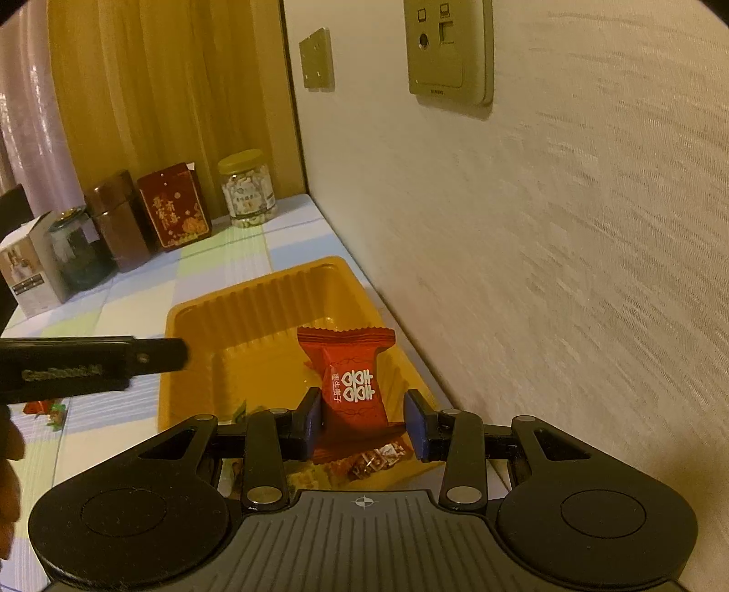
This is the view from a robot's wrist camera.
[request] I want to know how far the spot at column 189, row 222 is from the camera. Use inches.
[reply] Somewhere near 23.1 in.
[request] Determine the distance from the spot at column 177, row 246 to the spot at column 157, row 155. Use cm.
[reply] 20.4 cm
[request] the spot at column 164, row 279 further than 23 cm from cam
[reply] Yes
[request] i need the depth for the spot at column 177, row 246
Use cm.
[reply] The camera is 60.3 cm from the spot at column 177, row 246.
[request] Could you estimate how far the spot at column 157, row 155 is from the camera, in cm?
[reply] The depth is 55.6 cm.
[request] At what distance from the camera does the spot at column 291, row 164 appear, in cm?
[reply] 68.2 cm from the camera.
